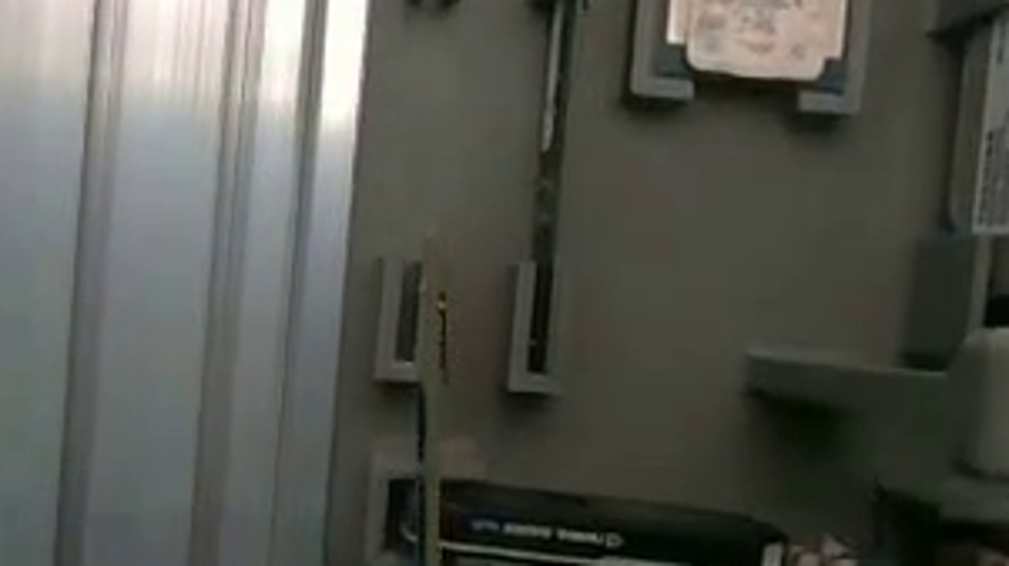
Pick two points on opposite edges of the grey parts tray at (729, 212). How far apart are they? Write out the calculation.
Physical size ≈ 16.2 cm
Edges: (356, 190), (920, 240)
Size in pixels = √((920 − 356)² + (240 − 190)²) = 566 px
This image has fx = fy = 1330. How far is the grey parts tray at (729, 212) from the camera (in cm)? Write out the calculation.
Distance from the camera = focal length × physical size / size in pixels = 1330 × 16.2 / 566 = 38.1 cm
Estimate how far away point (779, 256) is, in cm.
37.6
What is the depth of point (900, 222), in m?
0.376
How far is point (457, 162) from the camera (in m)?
0.374
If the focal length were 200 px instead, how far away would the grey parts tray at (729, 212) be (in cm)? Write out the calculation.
Distance from the camera = focal length × physical size / size in pixels = 200 × 16.2 / 566 = 5.7 cm
